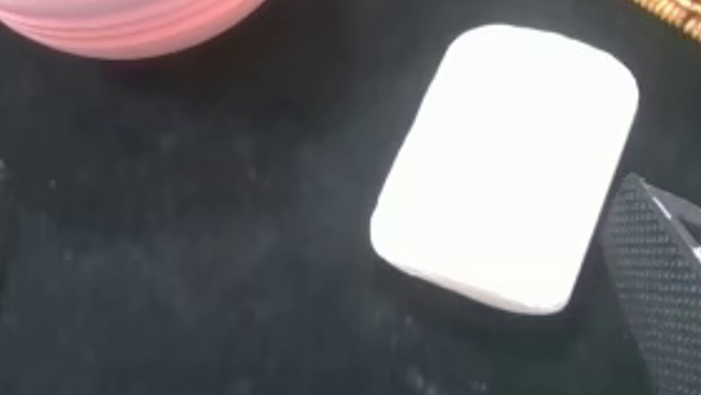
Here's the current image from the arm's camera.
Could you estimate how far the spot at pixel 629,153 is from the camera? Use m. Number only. 0.266
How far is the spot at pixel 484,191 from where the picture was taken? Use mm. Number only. 242
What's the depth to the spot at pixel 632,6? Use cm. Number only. 29.2
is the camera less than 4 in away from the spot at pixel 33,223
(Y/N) N
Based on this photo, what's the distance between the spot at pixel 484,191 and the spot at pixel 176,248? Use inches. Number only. 3.9
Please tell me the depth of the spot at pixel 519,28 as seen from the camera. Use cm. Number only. 26.6
